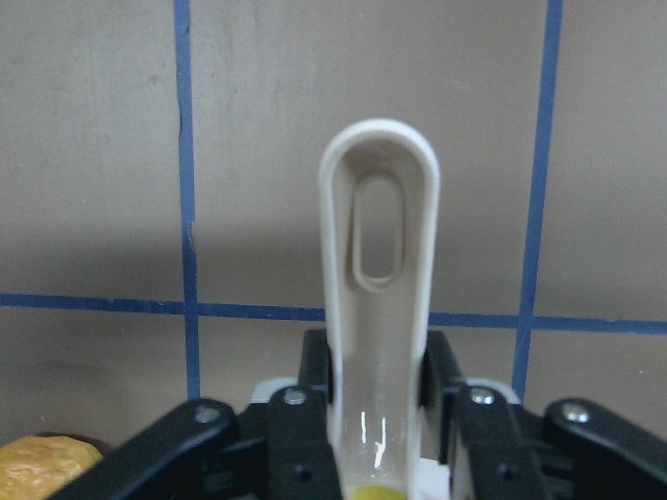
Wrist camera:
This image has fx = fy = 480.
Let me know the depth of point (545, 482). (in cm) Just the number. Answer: 7.8
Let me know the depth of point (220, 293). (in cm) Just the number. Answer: 34.3
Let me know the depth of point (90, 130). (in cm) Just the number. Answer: 33.7
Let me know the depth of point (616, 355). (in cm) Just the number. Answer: 33.6
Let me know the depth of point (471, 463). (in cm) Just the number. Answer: 8.4
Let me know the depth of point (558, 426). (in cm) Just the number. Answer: 10.1
